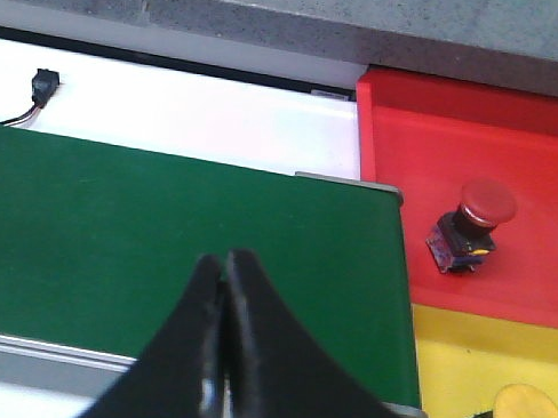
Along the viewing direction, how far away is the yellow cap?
About 0.298 m.
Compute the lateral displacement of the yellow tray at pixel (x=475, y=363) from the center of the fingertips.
Right: 0.171 m.
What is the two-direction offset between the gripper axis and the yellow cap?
Right: 0.157 m, then down: 0.166 m.
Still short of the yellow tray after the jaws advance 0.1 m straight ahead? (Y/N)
Y.
